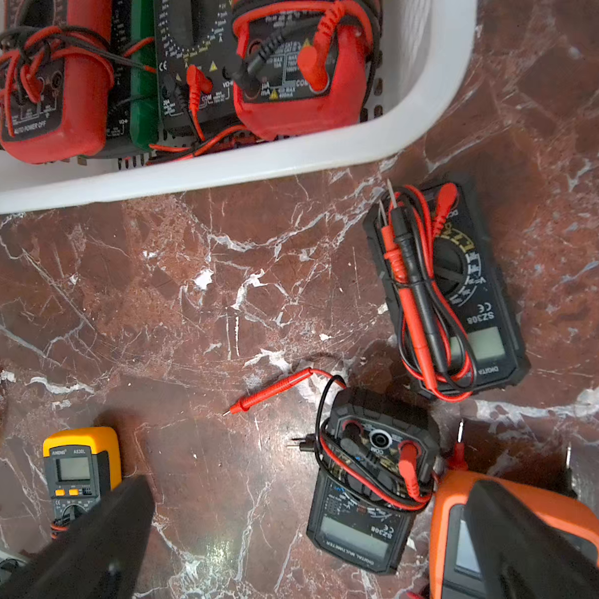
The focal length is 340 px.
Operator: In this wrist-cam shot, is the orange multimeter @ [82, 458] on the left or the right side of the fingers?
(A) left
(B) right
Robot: (A)
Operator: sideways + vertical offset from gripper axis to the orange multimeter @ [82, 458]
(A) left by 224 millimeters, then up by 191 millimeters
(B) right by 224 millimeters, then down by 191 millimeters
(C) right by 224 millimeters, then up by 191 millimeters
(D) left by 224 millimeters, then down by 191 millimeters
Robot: (D)
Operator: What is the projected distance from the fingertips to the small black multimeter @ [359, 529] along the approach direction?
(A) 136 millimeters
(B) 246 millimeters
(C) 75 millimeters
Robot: (C)
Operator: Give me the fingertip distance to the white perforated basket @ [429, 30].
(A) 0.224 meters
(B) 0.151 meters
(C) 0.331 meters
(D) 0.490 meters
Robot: (B)
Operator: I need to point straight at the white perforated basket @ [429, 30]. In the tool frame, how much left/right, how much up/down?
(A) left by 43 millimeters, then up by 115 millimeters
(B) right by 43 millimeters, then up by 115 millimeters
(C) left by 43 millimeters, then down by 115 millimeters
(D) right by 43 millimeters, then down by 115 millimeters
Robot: (B)
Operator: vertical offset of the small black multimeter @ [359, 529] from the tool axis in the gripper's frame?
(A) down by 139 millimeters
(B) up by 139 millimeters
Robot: (A)
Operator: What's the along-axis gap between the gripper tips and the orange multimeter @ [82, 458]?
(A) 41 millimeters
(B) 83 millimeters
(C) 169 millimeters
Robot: (C)
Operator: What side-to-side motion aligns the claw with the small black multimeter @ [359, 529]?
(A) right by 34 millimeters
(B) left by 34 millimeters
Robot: (A)
